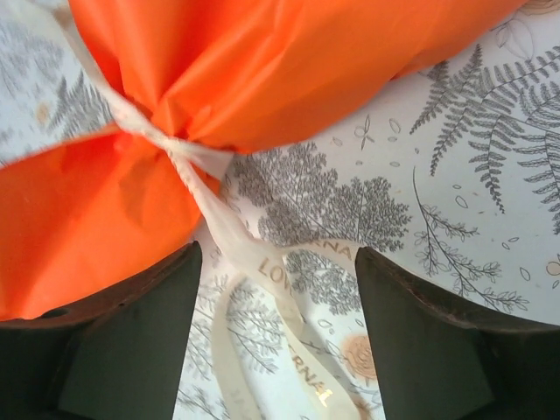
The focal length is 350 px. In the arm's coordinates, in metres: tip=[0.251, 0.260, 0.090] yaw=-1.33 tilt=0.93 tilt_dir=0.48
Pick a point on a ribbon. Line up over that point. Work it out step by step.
Ribbon: at (257, 260)
Going straight down, the gripper lands at: (315, 241)
Error right in the image ≈ -0.027 m
Error up in the image ≈ -0.010 m
Image right, in the arm's axes = (cos(yaw), sin(yaw)) = (cos(-1.33), sin(-1.33)) = (0.238, -0.971)
Image up, in the arm's axes = (-sin(yaw), cos(yaw)) = (0.971, 0.238)
Move = error right * image right + error up * image up = -0.027 * (0.238, -0.971) + (-0.010) * (0.971, 0.238) = (-0.016, 0.024) m
Target = tip + move = (0.251, 0.260) + (-0.016, 0.024) = (0.235, 0.284) m
Distance to move = sqrt((-0.016)^2 + 0.024^2) = 0.029 m
Lined up before the move (within 0.02 m)? 0.029 >= 0.02, so no
